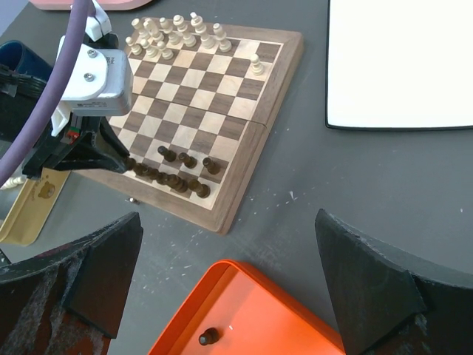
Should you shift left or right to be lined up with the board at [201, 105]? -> left
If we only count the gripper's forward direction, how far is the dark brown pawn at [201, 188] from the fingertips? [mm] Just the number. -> 128
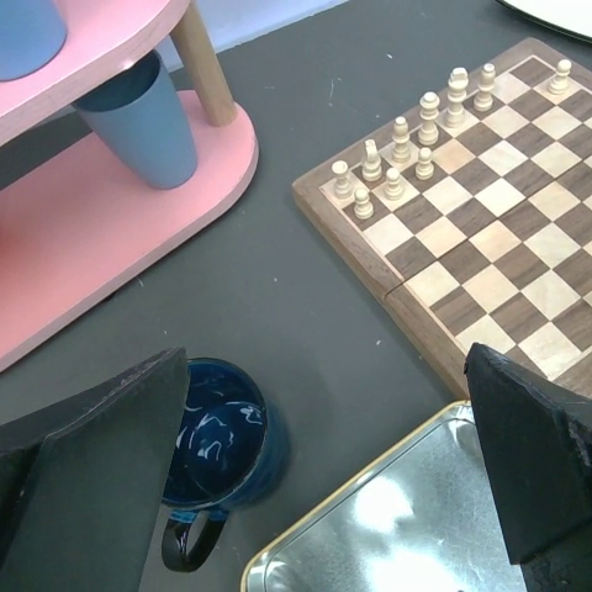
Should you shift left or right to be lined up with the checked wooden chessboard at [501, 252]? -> right
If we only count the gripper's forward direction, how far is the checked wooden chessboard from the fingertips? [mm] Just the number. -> 185
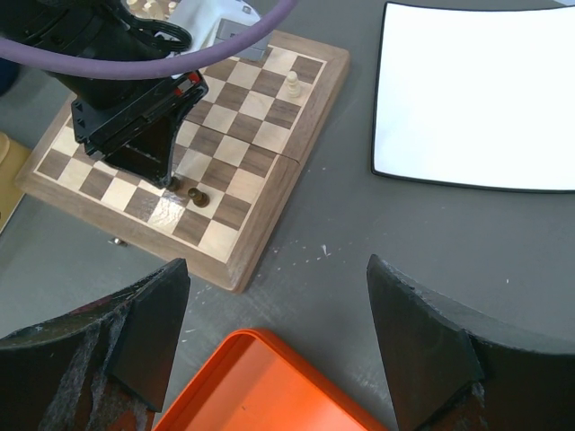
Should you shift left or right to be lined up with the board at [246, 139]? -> left
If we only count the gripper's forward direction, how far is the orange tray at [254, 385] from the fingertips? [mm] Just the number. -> 9
